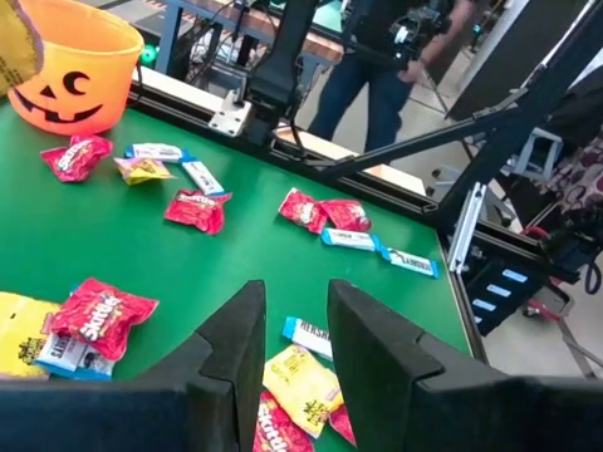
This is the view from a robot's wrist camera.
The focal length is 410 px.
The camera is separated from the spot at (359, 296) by 0.096 m.
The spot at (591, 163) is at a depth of 2.863 m.
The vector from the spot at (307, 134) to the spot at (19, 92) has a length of 0.516 m.
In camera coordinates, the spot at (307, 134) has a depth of 0.844 m.
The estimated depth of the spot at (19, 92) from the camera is 0.482 m.
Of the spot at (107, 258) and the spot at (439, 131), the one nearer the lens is the spot at (107, 258).
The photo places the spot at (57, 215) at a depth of 0.431 m.
